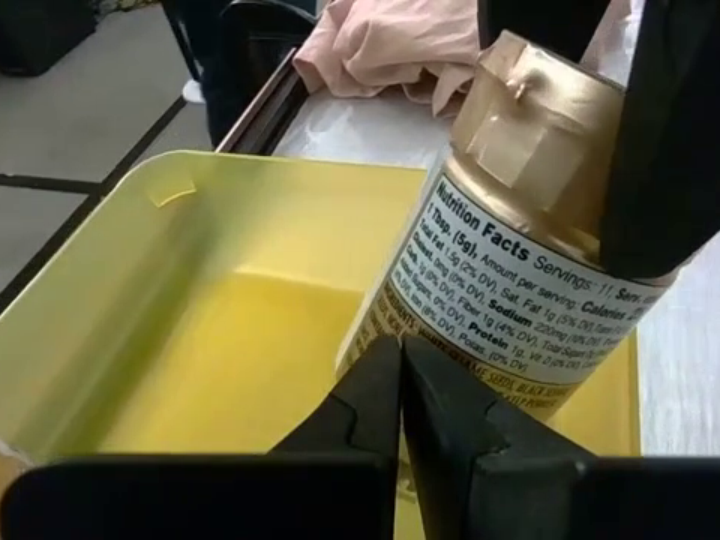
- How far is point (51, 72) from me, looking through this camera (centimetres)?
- around 259.7 centimetres
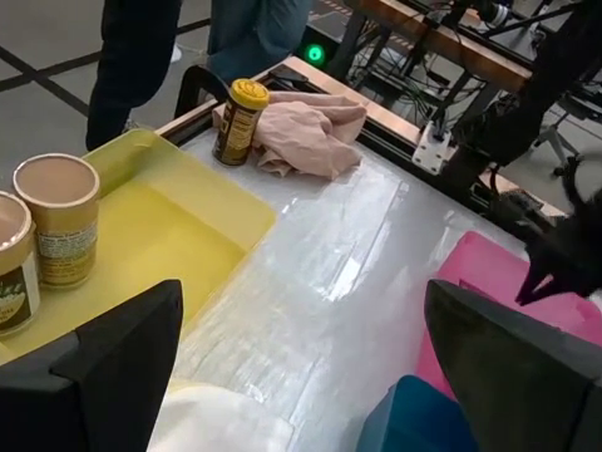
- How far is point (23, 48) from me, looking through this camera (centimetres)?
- around 191.4 centimetres
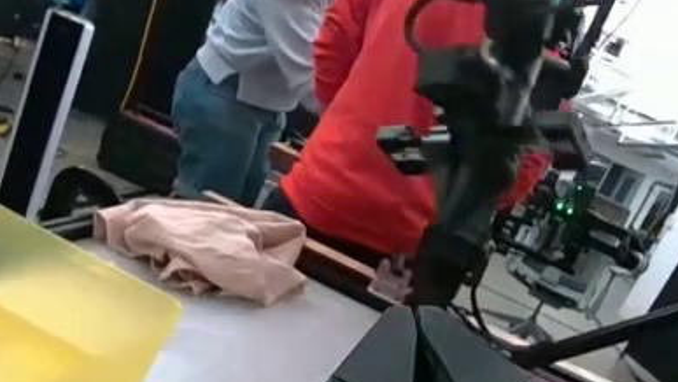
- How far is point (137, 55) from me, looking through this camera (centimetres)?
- around 358.1 centimetres
